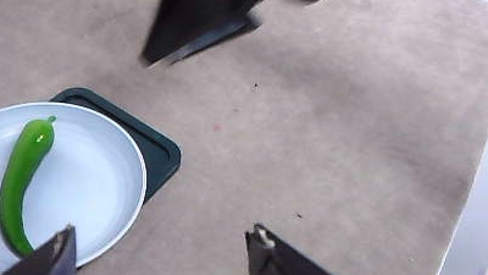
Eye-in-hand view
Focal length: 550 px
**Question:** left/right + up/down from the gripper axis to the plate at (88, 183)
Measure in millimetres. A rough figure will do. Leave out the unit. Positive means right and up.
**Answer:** [-74, -164]

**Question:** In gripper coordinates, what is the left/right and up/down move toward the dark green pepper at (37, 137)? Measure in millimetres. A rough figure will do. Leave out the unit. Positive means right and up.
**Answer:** [-125, -124]

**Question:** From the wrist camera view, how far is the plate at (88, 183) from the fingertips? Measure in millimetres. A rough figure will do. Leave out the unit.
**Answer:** 415

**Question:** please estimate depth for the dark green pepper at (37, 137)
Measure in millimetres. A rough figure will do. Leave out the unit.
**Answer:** 546

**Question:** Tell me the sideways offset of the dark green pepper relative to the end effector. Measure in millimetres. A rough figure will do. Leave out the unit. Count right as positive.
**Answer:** -125

